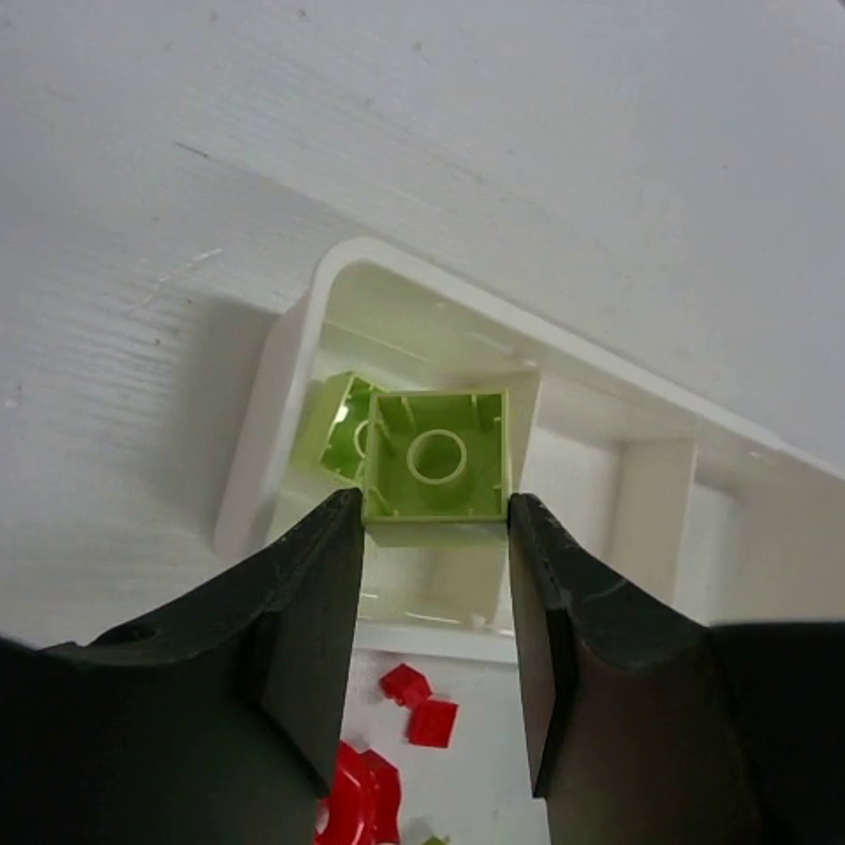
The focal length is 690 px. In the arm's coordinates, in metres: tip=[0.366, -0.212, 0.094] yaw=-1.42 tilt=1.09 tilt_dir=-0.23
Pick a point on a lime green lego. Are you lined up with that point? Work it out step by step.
Lime green lego: pixel (437, 474)
Where the gripper would land if it went straight down: (441, 506)
Gap right in the image: about 0.004 m
Gap up in the image: about 0.007 m
Image right, in the arm's axes = (cos(yaw), sin(yaw)) = (cos(-1.42), sin(-1.42)) = (0.150, -0.989)
Image up, in the arm's axes = (-sin(yaw), cos(yaw)) = (0.989, 0.150)
Move = gap right * image right + gap up * image up = 0.004 * (0.150, -0.989) + 0.007 * (0.989, 0.150) = (0.008, -0.003) m
Target = tip + move = (0.366, -0.212) + (0.008, -0.003) = (0.374, -0.215) m
Distance to move = sqrt(0.008^2 + (-0.003)^2) = 0.009 m
Lined up (within 0.02 m)? 0.009 < 0.02, so yes
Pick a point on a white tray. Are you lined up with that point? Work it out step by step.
White tray: pixel (713, 514)
Where the gripper would land if it went straight down: (441, 506)
Gap right in the image: about 0.219 m
Gap up in the image: about -0.011 m
Image right, in the arm's axes = (cos(yaw), sin(yaw)) = (cos(-1.42), sin(-1.42)) = (0.150, -0.989)
Image up, in the arm's axes = (-sin(yaw), cos(yaw)) = (0.989, 0.150)
Move = gap right * image right + gap up * image up = 0.219 * (0.150, -0.989) + (-0.011) * (0.989, 0.150) = (0.022, -0.218) m
Target = tip + move = (0.366, -0.212) + (0.022, -0.218) = (0.388, -0.430) m
Distance to move = sqrt(0.022^2 + (-0.218)^2) = 0.219 m
Lined up (within 0.02 m)? 0.219 >= 0.02, so no
